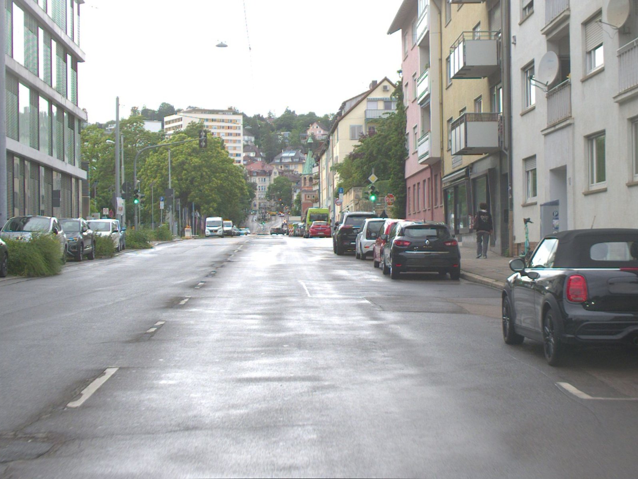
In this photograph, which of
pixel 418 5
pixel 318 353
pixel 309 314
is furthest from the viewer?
pixel 418 5

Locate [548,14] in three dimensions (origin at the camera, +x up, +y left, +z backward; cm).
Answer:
(642, -660, -3932)

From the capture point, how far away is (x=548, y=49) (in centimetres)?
3924

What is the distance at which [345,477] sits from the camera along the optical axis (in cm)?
794

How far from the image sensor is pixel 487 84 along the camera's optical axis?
2006 inches

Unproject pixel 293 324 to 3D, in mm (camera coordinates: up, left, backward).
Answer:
(-1164, 348, -18766)

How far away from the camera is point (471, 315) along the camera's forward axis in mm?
21019

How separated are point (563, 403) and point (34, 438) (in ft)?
14.7

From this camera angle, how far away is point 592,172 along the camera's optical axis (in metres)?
33.9

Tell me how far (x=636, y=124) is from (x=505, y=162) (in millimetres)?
17956

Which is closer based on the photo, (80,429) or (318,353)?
(80,429)

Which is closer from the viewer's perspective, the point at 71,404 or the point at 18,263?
the point at 71,404

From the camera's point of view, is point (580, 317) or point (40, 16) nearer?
point (580, 317)

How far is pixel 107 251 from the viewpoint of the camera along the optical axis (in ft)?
173

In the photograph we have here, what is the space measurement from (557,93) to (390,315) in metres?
19.1

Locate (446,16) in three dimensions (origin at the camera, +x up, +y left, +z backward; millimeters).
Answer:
(9841, -5645, -60850)

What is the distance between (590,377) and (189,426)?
17.3 ft

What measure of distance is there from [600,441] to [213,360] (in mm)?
5772

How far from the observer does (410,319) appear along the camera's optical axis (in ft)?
64.3

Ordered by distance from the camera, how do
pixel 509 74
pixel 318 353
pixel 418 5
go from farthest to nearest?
pixel 418 5 > pixel 509 74 > pixel 318 353

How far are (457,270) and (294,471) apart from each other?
26.3 metres

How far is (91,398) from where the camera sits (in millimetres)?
11288

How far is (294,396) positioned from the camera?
11.4 meters
